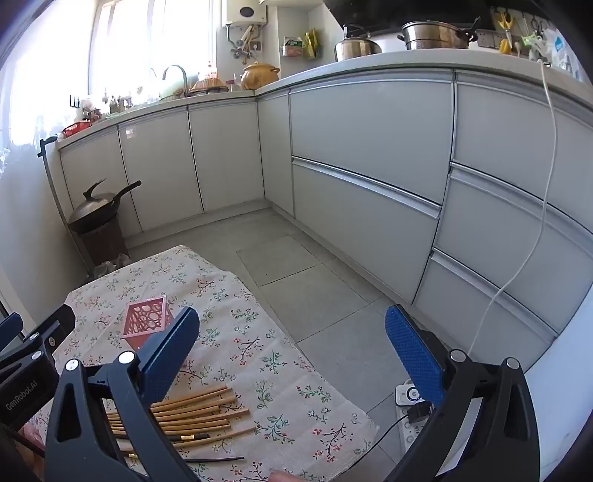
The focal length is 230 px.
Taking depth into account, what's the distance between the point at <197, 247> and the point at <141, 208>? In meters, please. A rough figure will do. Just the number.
0.43
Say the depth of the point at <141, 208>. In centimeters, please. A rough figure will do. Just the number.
109
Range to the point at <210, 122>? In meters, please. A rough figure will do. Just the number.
1.08
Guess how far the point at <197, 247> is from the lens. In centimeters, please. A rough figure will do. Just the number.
116
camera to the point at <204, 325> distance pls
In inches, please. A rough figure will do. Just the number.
15
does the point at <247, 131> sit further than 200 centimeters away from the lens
no
